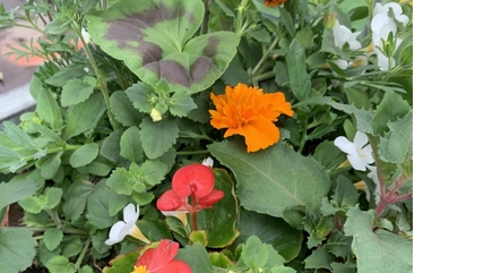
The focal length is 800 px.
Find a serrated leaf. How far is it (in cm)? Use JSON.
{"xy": [273, 177], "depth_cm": 60.8}
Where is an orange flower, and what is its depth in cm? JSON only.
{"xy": [250, 114], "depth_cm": 58.2}
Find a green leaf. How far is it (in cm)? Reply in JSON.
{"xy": [164, 39], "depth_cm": 59.3}
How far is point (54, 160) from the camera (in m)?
0.64
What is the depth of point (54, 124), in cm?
66.6
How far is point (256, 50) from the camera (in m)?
0.67
